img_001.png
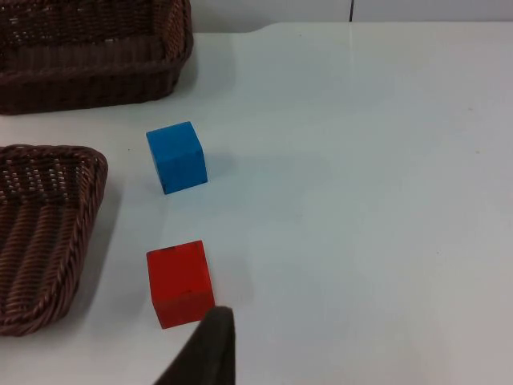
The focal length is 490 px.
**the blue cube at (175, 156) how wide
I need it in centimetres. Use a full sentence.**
The blue cube at (175, 156) is approximately 4.9 cm in width.

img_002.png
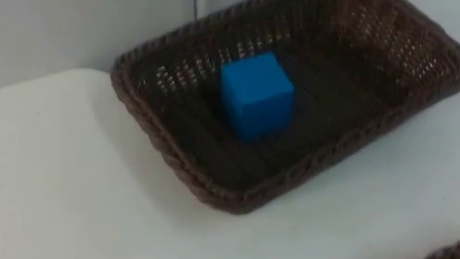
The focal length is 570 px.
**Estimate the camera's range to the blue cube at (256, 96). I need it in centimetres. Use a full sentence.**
The distance from the camera to the blue cube at (256, 96) is 48.4 cm.

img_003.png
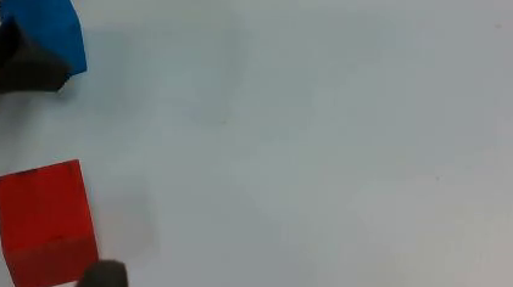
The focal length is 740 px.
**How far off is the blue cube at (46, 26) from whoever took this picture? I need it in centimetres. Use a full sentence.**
The camera is separated from the blue cube at (46, 26) by 48.4 cm.

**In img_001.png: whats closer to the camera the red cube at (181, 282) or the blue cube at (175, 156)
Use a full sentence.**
Between the red cube at (181, 282) and the blue cube at (175, 156), the one more in the foreground is the red cube.

